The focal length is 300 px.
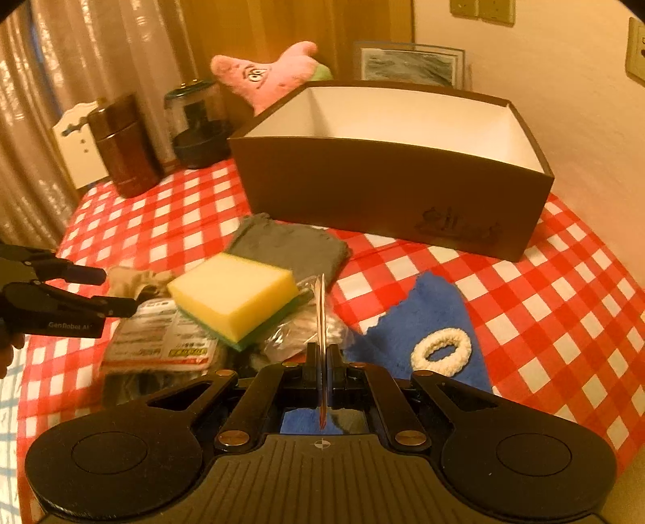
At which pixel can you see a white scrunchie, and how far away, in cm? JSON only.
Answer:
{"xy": [441, 348], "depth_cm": 23.7}

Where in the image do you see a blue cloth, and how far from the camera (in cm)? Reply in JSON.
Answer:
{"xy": [423, 306], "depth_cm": 26.5}

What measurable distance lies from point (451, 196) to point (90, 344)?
0.44 m

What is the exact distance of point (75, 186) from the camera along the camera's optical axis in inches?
42.38

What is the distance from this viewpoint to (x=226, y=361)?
22.6 cm

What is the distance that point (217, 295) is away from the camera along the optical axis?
0.747 feet

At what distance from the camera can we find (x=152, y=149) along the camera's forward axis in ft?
1.56

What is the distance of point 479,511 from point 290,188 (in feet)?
1.09

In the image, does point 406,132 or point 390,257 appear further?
point 406,132

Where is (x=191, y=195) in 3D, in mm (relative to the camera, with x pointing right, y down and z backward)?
(-218, -139, -456)

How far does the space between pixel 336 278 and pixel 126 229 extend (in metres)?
0.37

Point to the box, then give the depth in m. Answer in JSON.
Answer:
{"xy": [386, 189], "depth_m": 0.286}

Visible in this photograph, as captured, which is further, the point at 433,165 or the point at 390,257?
the point at 390,257

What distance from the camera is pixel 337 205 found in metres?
0.33

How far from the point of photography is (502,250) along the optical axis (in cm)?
28.8

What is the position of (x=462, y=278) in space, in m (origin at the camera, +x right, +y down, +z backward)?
(0.146, 0.000, -0.290)

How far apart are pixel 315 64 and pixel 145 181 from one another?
0.40m

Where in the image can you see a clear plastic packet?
(296, 333)

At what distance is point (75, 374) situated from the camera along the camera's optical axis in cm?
25.5

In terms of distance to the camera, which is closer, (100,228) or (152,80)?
(100,228)

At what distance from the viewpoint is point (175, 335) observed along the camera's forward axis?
25.2cm
